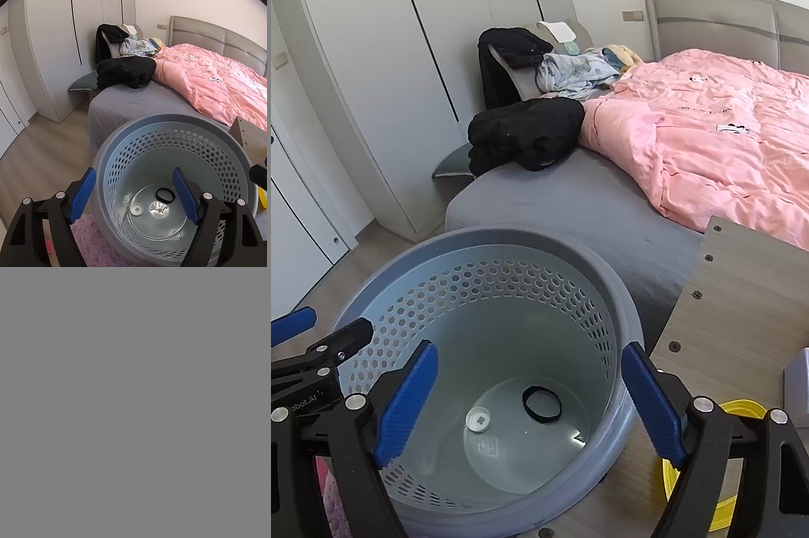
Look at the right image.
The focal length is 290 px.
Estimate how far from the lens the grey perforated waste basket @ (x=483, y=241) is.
It's about 11.1 inches away.
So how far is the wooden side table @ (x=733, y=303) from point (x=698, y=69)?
Roughly 63.1 inches.
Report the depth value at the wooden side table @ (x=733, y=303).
The wooden side table @ (x=733, y=303) sits about 7.3 inches away.
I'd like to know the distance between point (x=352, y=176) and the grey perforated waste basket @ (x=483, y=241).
That's roughly 64.8 inches.
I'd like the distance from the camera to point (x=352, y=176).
The camera is 55.7 inches from point (x=352, y=176).
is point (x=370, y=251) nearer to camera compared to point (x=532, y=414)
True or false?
false
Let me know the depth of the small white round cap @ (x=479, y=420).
It's 15.2 inches away.
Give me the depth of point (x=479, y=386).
It's 16.4 inches away.
